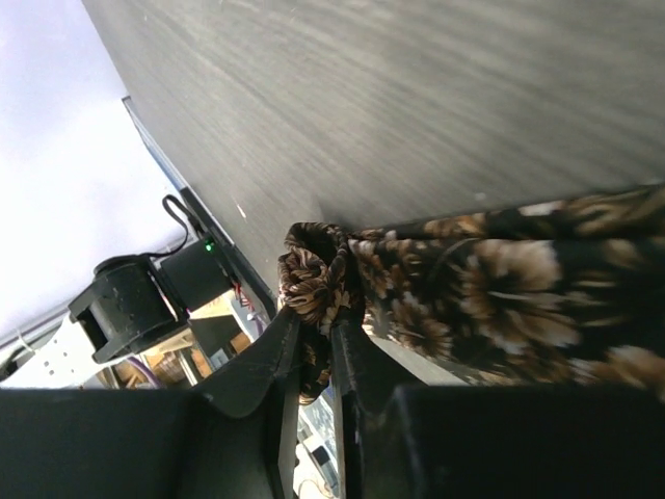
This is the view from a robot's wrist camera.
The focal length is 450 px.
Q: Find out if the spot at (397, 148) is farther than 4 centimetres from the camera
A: Yes.
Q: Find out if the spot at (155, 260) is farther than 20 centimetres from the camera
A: Yes.
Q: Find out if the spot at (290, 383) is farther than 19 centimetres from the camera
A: No.
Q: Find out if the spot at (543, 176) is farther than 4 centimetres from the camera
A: Yes.
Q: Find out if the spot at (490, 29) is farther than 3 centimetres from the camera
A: Yes.
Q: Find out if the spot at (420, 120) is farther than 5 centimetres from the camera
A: Yes.
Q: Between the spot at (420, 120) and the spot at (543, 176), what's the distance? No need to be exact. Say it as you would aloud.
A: Three centimetres.
